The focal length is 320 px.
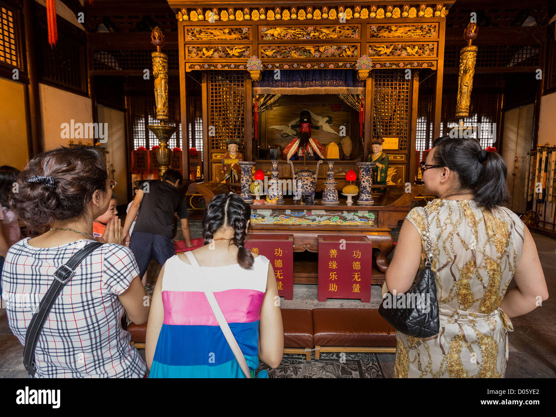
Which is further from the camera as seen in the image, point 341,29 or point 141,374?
point 341,29

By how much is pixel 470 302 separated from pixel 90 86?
8.51m

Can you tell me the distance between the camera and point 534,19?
21.9ft

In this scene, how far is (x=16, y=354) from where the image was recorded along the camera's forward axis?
2.32 meters

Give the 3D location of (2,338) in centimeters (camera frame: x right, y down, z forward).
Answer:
(-218, 103, 255)

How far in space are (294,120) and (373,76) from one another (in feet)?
8.05

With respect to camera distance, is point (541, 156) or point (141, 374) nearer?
point (141, 374)

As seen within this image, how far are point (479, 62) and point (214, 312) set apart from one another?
8.24 metres

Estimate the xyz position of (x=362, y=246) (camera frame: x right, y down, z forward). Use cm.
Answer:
(83, 37, 319)

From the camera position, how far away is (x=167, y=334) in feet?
3.35

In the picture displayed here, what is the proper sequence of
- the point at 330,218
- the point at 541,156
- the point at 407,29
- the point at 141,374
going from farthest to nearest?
the point at 541,156, the point at 407,29, the point at 330,218, the point at 141,374

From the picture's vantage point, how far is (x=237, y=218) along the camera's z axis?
112cm

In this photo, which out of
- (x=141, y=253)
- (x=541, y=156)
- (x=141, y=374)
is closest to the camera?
(x=141, y=374)

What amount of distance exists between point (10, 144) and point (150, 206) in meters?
4.17

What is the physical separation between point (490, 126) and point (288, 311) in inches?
352

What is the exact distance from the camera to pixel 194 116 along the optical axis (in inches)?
377

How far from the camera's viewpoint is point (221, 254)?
1070 mm

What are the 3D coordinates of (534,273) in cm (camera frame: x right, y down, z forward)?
(90, 23, 113)

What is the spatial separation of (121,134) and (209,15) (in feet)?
17.5

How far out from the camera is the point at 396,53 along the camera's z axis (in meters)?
5.40

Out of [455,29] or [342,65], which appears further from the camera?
[455,29]

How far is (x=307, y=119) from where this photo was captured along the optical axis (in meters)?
7.72

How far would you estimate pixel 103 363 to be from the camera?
3.46ft
